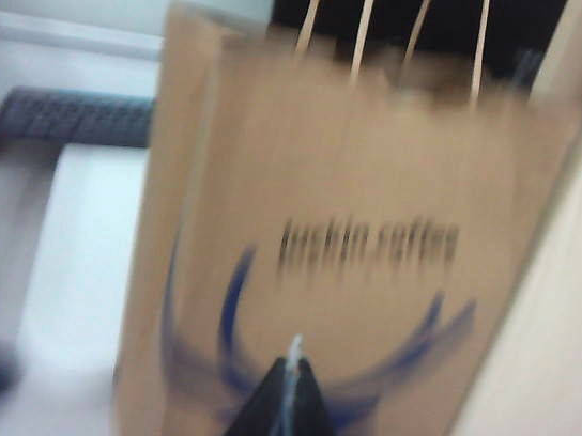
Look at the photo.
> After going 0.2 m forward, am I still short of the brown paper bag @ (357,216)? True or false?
false
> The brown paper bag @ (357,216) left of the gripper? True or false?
false
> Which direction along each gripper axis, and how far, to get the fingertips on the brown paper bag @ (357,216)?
right 0.016 m, down 0.052 m and forward 0.137 m
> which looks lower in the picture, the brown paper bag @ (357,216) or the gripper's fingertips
the gripper's fingertips
